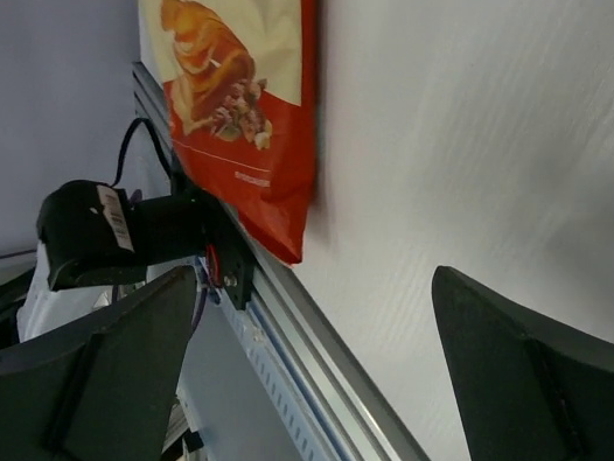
Query: From the camera, how far is the spot at pixel (521, 1)? A rough figure will do. Use a full sentence.
Result: The distance between the lens and the spot at pixel (521, 1) is 14cm.
Query: distance camera the spot at pixel (524, 341)
A rough figure will do. Use a full sentence.
Result: Seen from the camera, the spot at pixel (524, 341) lies at a depth of 8cm.
Query: What's the extra depth of the spot at pixel (414, 9) beyond the spot at pixel (548, 411)? A rough figure will do. Use a full sentence.
Result: In this image, the spot at pixel (414, 9) is behind the spot at pixel (548, 411) by roughly 10cm.
Query: Could you work out the distance between the spot at pixel (414, 9) and the spot at pixel (269, 196)? A rough figure will do. Use a full sentence.
Result: The real-world distance between the spot at pixel (414, 9) and the spot at pixel (269, 196) is approximately 12cm.
Query: How far apart, point to point, are the spot at pixel (417, 423) and the spot at pixel (319, 229)? A rough figure will do. Use a full sentence.
Result: The 3D distance between the spot at pixel (417, 423) and the spot at pixel (319, 229) comes to 12cm.
Query: what depth is the spot at pixel (269, 196) at
A rough figure will do. Use a full sentence.
Result: The spot at pixel (269, 196) has a depth from the camera of 26cm.
